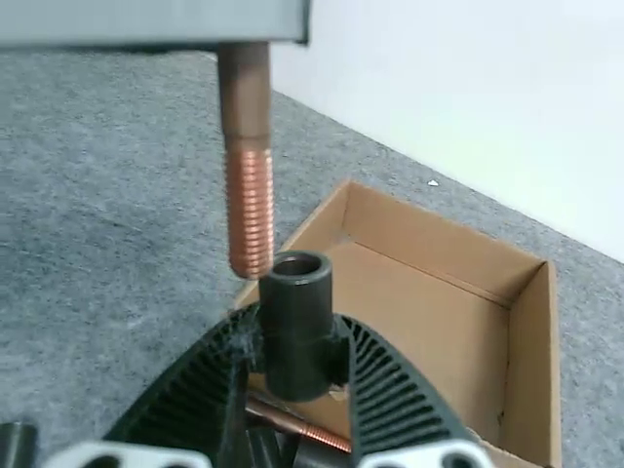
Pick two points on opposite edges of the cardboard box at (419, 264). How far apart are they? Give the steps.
Real span ~ 17.7 cm
Opposite edges: (339, 188), (559, 397)
Span in the image = sqrt((559 - 339)**2 + (397 - 188)**2) = 303 px
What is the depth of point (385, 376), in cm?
9.7
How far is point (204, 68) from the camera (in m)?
0.570
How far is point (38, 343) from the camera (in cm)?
22.4
